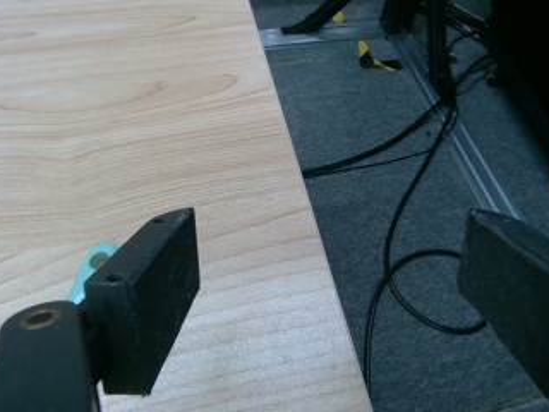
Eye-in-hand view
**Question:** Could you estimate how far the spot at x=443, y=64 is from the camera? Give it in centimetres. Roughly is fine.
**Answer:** ~100 centimetres

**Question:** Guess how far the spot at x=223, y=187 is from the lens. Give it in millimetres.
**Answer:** ~182 millimetres

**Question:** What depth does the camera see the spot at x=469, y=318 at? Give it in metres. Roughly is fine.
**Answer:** ~0.74 metres

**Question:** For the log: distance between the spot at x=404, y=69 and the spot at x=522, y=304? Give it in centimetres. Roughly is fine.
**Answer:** ~118 centimetres

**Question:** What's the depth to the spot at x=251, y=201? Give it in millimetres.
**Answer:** ~177 millimetres

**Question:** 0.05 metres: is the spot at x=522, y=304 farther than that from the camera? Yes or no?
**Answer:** Yes

